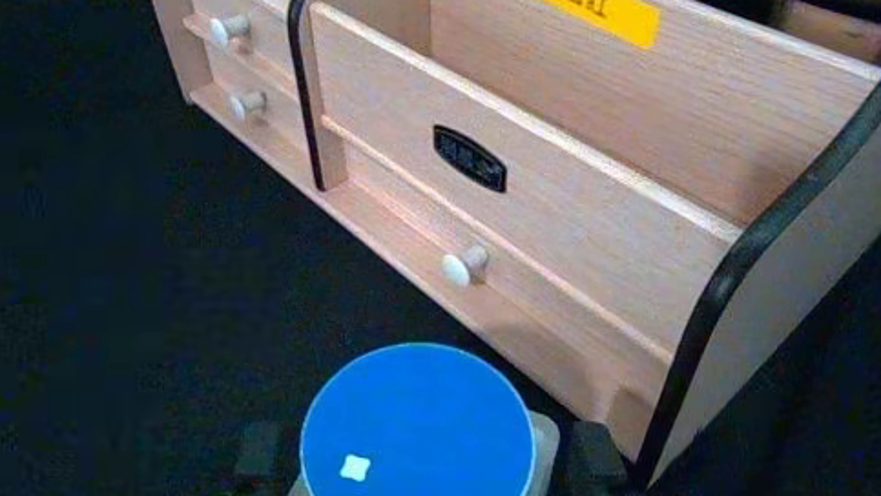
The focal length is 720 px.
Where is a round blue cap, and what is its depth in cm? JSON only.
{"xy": [416, 436], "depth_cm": 16.3}
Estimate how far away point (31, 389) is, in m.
0.25
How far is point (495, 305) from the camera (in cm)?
25.0
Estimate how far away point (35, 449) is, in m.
0.23
